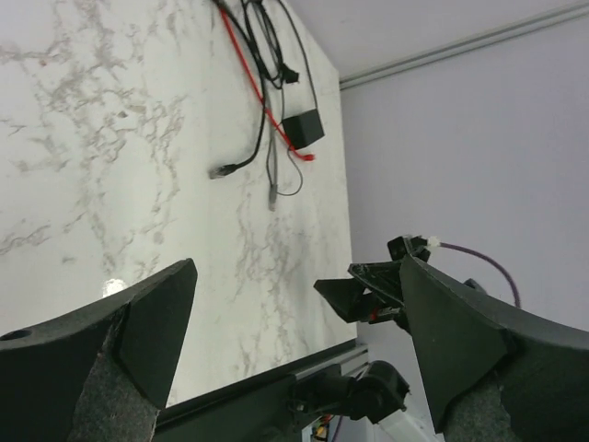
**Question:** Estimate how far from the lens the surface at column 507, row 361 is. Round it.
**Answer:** 7 centimetres.

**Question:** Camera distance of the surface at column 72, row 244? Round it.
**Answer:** 29 centimetres.

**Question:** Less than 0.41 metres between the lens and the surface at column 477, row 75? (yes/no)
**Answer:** No.

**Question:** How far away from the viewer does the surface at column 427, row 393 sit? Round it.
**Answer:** 12 centimetres.

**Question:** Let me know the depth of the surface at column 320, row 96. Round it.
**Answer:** 85 centimetres.

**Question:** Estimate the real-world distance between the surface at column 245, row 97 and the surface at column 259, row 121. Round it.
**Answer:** 5 centimetres.

